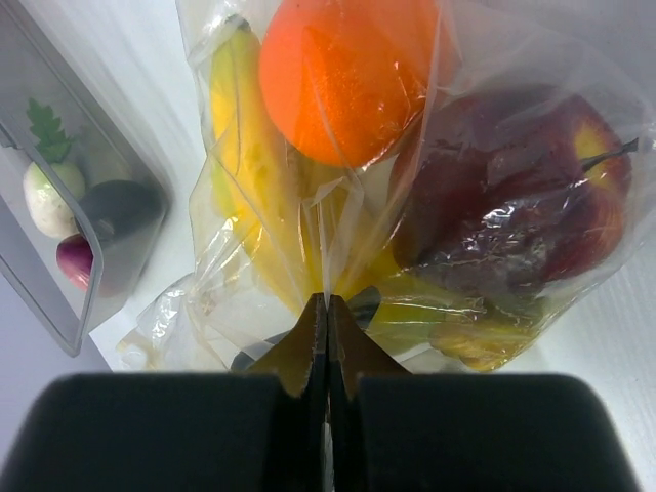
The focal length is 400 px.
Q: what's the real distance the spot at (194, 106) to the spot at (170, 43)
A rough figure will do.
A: 4 cm
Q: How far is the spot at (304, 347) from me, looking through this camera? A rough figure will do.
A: 9 cm
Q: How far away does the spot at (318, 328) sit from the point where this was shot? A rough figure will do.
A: 11 cm
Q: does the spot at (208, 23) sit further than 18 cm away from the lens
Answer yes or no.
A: yes
